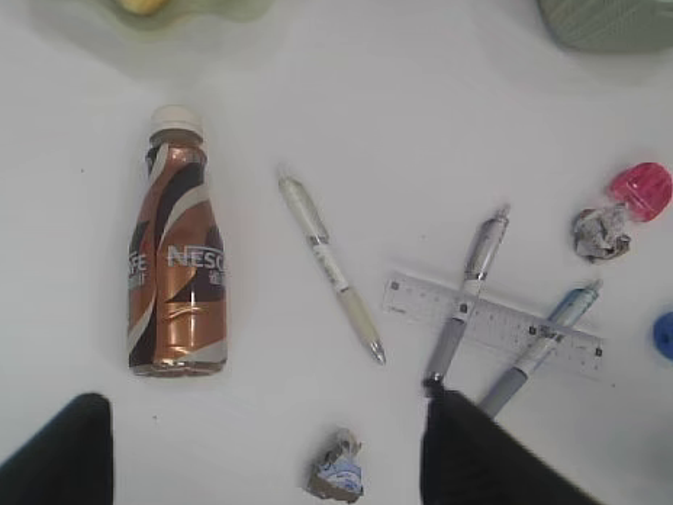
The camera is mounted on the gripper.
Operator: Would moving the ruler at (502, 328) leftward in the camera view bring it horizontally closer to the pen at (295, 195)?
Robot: yes
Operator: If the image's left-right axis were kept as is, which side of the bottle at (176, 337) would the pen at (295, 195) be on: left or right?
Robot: right
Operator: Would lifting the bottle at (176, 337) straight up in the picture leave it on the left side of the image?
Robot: yes
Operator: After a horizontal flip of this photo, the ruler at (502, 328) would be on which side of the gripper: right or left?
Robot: left
